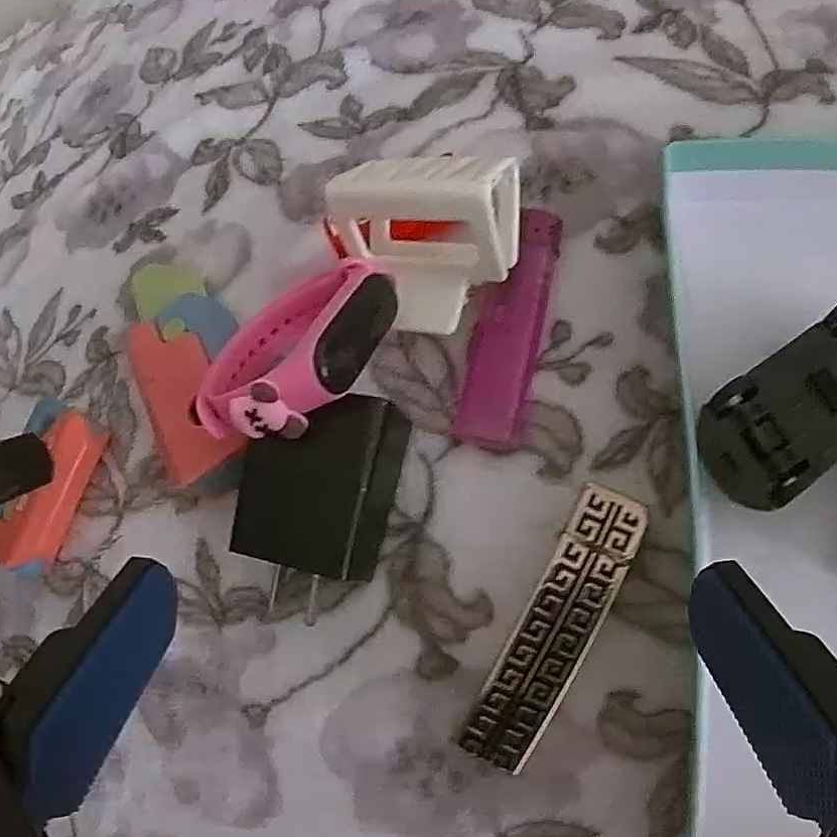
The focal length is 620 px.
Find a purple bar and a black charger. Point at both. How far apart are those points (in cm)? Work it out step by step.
Purple bar: pixel (508, 347), depth ≈ 18.6 cm
Black charger: pixel (321, 504), depth ≈ 16.3 cm
Difference in the image plane ≈ 6.8 cm
Depth difference = 18.6 - 16.3 = 2.3 cm
Distance = √(difference in the image plane² + depth difference²) = √(6.8² + 2.3²) = 7.2 cm
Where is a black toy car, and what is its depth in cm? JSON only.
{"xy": [815, 418], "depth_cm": 13.8}
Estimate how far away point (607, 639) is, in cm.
15.6
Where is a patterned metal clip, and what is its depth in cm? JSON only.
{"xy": [558, 640], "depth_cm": 14.6}
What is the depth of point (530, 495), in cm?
17.6
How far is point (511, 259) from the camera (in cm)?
18.3
